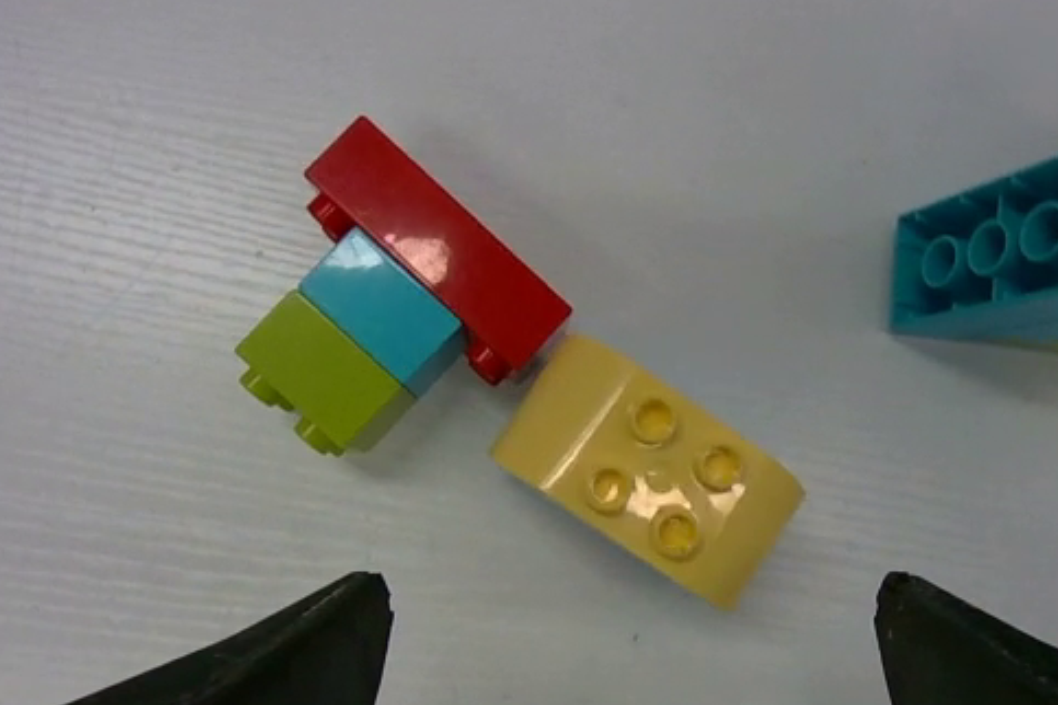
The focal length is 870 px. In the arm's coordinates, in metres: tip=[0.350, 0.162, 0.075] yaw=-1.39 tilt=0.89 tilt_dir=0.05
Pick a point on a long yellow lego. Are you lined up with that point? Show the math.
Long yellow lego: at (603, 436)
Going straight down, the gripper lands at: (589, 561)
Gap right in the picture ≈ -0.002 m
Gap up in the picture ≈ 0.029 m
Picture right, in the arm's axes = (cos(yaw), sin(yaw)) = (cos(-1.39), sin(-1.39)) = (0.180, -0.984)
Picture up, in the arm's axes = (-sin(yaw), cos(yaw)) = (0.984, 0.180)
Move = gap right · picture right + gap up · picture up = -0.002 · (0.180, -0.984) + 0.029 · (0.984, 0.180) = (0.028, 0.007) m
Goal = tip + move = (0.350, 0.162) + (0.028, 0.007) = (0.378, 0.169) m
Length of the move = √(0.028² + 0.007²) = 0.029 m
Lined up (within 0.02 m)? 0.029 ≥ 0.02, so no
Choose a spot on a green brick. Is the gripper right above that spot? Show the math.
Green brick: at (307, 366)
Going straight down, the gripper lands at: (589, 561)
Gap right in the picture ≈ -0.063 m
Gap up in the picture ≈ 0.045 m
Picture right, in the arm's axes = (cos(yaw), sin(yaw)) = (cos(-1.39), sin(-1.39)) = (0.180, -0.984)
Picture up, in the arm's axes = (-sin(yaw), cos(yaw)) = (0.984, 0.180)
Move = gap right · picture right + gap up · picture up = -0.063 · (0.180, -0.984) + 0.045 · (0.984, 0.180) = (0.033, 0.070) m
Goal = tip + move = (0.350, 0.162) + (0.033, 0.070) = (0.383, 0.232) m
Length of the move = √(0.033² + 0.070²) = 0.077 m
Lined up (within 0.02 m)? 0.077 ≥ 0.02, so no
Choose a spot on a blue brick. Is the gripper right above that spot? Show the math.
Blue brick: at (1045, 250)
Going straight down, the gripper lands at: (589, 561)
Gap right in the picture ≈ 0.098 m
Gap up in the picture ≈ 0.070 m
Picture right, in the arm's axes = (cos(yaw), sin(yaw)) = (cos(-1.39), sin(-1.39)) = (0.180, -0.984)
Picture up, in the arm's axes = (-sin(yaw), cos(yaw)) = (0.984, 0.180)
Move = gap right · picture right + gap up · picture up = 0.098 · (0.180, -0.984) + 0.070 · (0.984, 0.180) = (0.087, -0.084) m
Goal = tip + move = (0.350, 0.162) + (0.087, -0.084) = (0.437, 0.078) m
Length of the move = √(0.087² + (-0.084)²) = 0.121 m
Lined up (within 0.02 m)? 0.121 ≥ 0.02, so no
